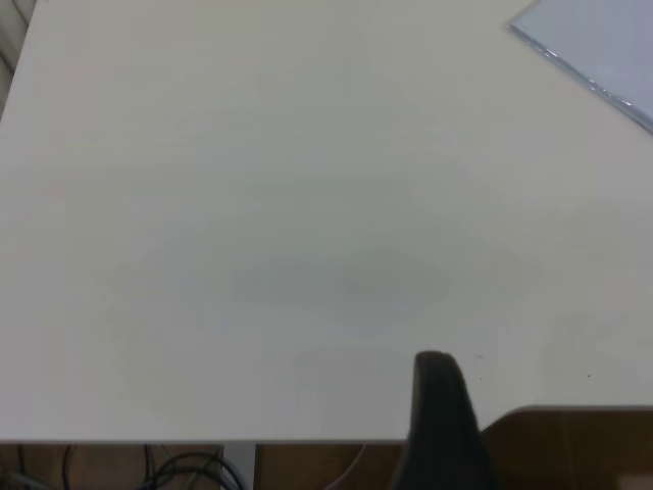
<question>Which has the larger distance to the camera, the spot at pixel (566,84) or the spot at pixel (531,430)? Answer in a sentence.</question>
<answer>Between the spot at pixel (531,430) and the spot at pixel (566,84), the one that lies farther from the camera is the spot at pixel (531,430).</answer>
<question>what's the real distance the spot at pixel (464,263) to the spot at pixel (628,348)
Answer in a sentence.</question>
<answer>The segment joining the spot at pixel (464,263) and the spot at pixel (628,348) has a length of 0.137 m.</answer>
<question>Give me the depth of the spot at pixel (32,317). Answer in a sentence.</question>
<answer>The photo places the spot at pixel (32,317) at a depth of 0.497 m.</answer>
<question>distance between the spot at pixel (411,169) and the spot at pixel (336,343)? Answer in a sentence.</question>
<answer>The estimated distance from the spot at pixel (336,343) to the spot at pixel (411,169) is 0.171 m.</answer>
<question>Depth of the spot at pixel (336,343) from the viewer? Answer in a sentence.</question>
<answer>In this image, the depth of the spot at pixel (336,343) is roughly 0.485 m.</answer>
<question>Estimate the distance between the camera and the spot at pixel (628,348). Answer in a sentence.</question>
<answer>From where the picture was taken, the spot at pixel (628,348) is about 0.480 m away.</answer>
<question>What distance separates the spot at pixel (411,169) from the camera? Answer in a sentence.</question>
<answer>The estimated depth of the spot at pixel (411,169) from the camera is 0.550 m.</answer>
